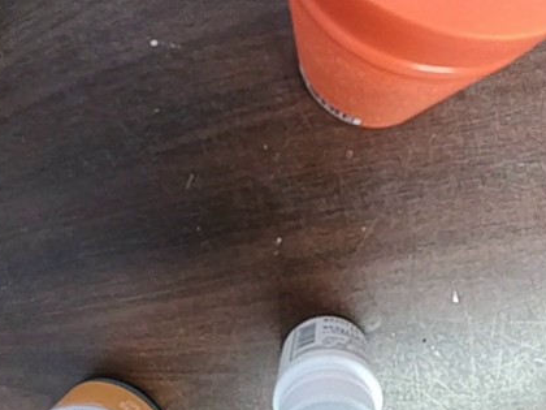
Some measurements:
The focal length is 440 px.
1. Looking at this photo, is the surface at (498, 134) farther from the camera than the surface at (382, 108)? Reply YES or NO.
YES
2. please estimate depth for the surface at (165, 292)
167 millimetres
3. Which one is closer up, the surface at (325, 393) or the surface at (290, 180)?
the surface at (325, 393)
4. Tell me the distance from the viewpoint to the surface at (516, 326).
154 millimetres
